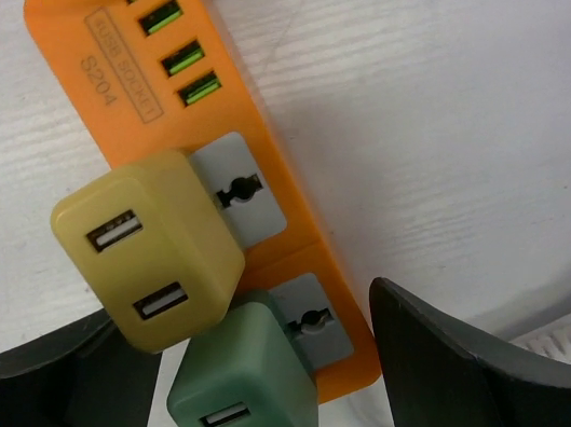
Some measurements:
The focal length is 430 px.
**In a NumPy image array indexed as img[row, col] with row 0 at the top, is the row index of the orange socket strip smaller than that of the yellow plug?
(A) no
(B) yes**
B

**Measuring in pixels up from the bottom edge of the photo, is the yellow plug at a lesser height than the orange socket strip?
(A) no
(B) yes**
B

